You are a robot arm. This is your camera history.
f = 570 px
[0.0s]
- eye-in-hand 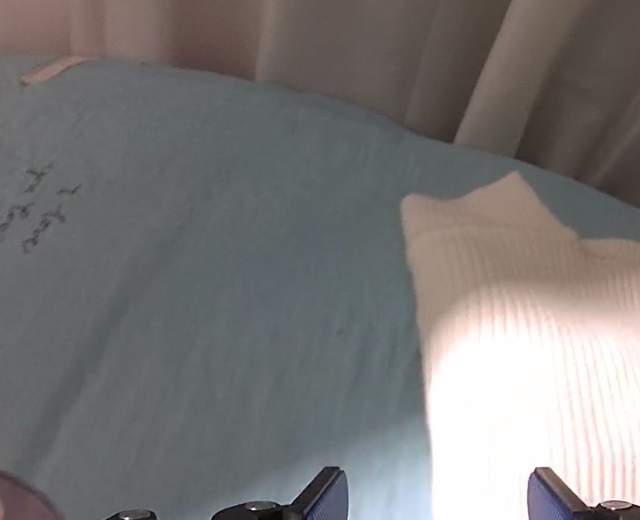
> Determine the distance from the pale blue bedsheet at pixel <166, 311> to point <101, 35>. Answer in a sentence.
I'd say 32.3 centimeters.
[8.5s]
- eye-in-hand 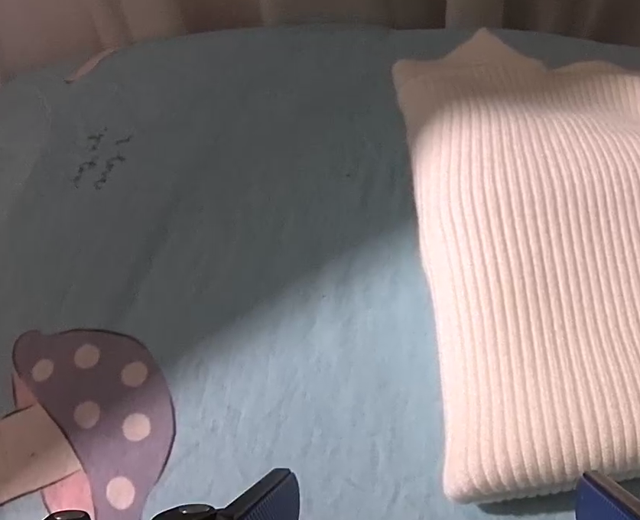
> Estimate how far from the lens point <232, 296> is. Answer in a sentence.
Point <232, 296> sits about 28.0 centimeters away.
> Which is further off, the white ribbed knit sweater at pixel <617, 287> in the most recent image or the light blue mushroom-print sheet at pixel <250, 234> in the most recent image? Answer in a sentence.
The light blue mushroom-print sheet is further.
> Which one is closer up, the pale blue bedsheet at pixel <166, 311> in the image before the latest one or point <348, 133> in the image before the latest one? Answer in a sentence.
It looks like the pale blue bedsheet at pixel <166, 311> in the image before the latest one is nearer.
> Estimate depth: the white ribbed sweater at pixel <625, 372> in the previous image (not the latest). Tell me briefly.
18.6 centimeters or so.
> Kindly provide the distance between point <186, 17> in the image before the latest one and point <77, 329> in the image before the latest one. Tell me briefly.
Looks like 30.5 centimeters.
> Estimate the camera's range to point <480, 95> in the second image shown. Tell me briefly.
28.5 centimeters, roughly.
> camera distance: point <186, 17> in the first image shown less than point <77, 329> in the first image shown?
Nope
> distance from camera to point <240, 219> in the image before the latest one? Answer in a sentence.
I'd say 31.3 centimeters.
